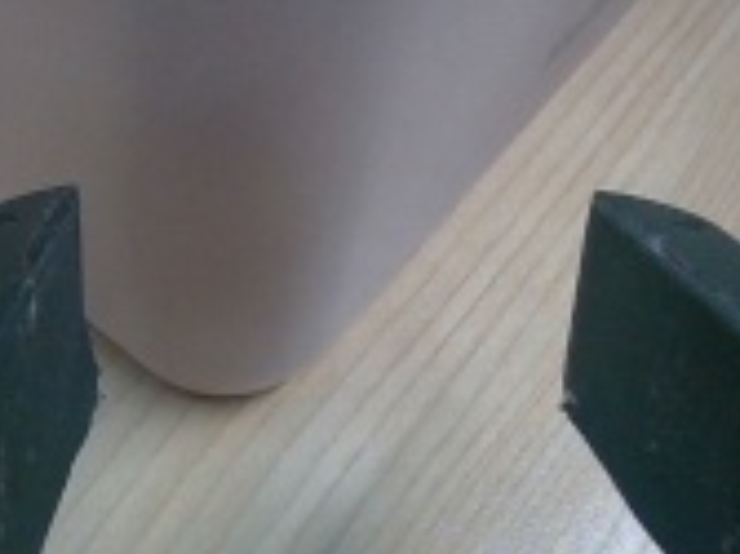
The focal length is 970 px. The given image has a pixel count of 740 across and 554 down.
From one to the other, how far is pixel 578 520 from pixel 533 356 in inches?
1.16

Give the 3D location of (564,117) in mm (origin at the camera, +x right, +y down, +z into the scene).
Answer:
(40, -34, 208)

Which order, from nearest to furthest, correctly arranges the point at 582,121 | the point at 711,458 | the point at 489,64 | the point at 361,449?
the point at 711,458 → the point at 489,64 → the point at 361,449 → the point at 582,121

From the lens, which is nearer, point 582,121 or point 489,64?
point 489,64

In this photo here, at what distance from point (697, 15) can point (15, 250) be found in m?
0.191

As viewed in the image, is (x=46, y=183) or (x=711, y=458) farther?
(x=46, y=183)

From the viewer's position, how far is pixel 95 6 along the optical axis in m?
0.096

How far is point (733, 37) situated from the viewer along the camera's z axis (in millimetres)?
229

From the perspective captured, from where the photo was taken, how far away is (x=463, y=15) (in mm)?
116

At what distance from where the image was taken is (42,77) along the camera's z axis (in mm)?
98

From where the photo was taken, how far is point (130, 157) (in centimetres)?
9.6

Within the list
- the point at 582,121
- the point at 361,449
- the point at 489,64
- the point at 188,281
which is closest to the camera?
the point at 188,281

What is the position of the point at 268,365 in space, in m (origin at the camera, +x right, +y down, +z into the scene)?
(-0.017, 0.014, 0.153)

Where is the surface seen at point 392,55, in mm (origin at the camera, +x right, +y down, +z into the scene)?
(2, -24, 105)

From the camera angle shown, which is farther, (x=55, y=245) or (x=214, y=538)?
(x=214, y=538)

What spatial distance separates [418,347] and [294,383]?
23mm

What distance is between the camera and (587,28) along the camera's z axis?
19.5cm

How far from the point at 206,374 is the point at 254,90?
0.209 feet

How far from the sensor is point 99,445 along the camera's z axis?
0.510ft

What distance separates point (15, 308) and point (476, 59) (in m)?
0.078

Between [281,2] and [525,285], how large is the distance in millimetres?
105

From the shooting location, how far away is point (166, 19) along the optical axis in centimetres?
9.3

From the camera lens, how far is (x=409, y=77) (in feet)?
0.370
